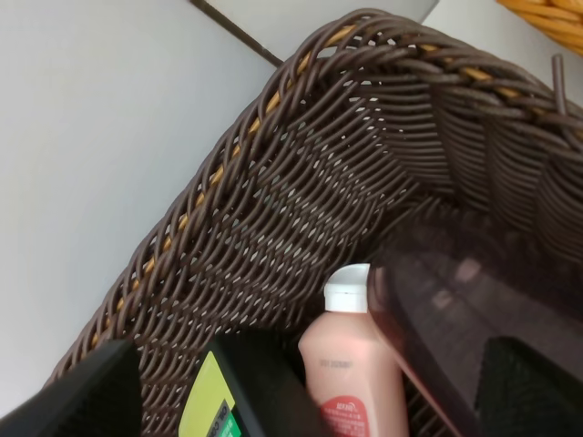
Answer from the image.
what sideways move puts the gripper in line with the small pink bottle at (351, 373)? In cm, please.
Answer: 1.9 centimeters to the right
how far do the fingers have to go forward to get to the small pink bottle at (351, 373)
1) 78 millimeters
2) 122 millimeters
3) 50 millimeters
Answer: 1) 78 millimeters
